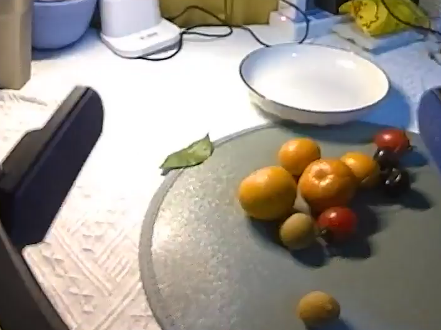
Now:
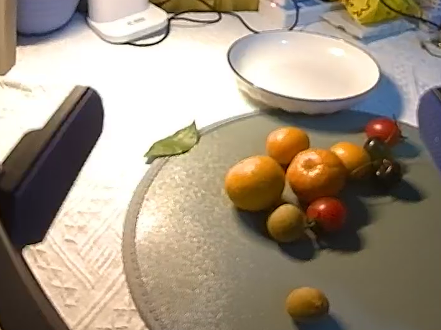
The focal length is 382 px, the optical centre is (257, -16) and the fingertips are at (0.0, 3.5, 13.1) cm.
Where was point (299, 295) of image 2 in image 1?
[310, 300]
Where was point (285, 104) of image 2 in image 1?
[296, 115]
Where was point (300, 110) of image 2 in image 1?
[311, 121]
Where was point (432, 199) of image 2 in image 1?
[439, 206]
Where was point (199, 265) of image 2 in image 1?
[213, 272]
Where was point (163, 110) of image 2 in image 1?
[177, 123]
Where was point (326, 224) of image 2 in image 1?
[337, 232]
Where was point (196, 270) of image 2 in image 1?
[211, 276]
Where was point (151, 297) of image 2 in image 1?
[167, 303]
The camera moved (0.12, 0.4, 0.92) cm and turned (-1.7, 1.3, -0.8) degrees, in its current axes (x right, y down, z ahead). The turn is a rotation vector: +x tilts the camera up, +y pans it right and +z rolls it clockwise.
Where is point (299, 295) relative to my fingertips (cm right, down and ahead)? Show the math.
Same point in image 1: (310, 300)
Lens distortion: too large to triangulate
Estimated depth ≈ 16.2 cm
Right of the camera ≈ 2.4 cm
Down from the camera ≈ 17.7 cm
Offset = (right, down, depth) − fingertips = (2.4, 17.7, 16.2) − (0.0, 3.5, 13.1) = (2.4, 14.2, 3.1) cm
Between the fingers? no
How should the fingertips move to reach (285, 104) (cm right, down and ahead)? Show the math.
Same point in image 1: (296, 115)
Lens distortion: small
Without the rotation = (296, 115) rotated by (1.7, -1.3, 0.8) degrees = (285, 103)
Shift in y = 103 − 104 = -1 px, too small to triangulate
Estimated depth ≈ 35.5 cm
Right of the camera ≈ 2.7 cm
Down from the camera ≈ 11.6 cm
Offset = (right, down, depth) − fingertips = (2.7, 11.6, 35.5) − (0.0, 3.5, 13.1) = (2.7, 8.1, 22.4) cm
Between the fingers? no
